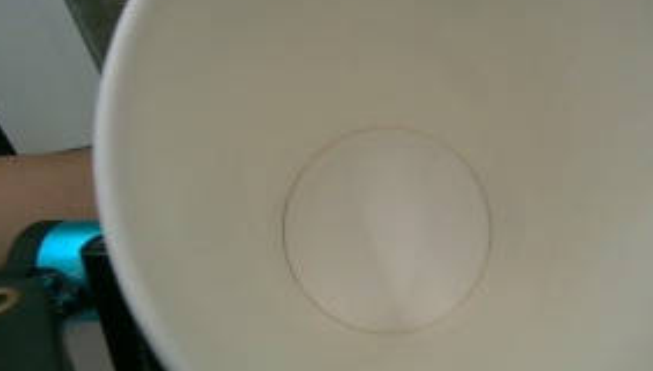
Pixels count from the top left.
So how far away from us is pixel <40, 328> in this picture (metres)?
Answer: 0.058
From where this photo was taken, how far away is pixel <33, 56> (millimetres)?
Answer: 1956
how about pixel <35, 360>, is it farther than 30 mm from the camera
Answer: yes
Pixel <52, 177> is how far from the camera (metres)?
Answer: 0.382
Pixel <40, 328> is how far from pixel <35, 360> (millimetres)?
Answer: 5
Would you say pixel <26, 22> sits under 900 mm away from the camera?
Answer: no
